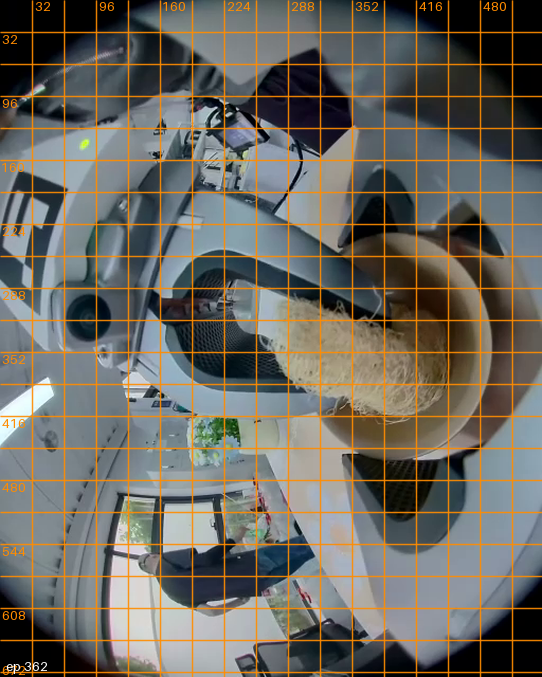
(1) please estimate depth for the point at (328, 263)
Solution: 69 mm
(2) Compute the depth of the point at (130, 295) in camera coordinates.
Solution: 69 mm
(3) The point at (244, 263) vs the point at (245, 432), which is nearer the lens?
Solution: the point at (244, 263)
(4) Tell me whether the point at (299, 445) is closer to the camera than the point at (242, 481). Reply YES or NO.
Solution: YES
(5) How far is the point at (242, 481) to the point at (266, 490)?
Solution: 410 mm
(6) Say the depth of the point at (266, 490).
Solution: 1550 mm
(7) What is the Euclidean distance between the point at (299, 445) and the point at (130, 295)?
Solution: 269 mm
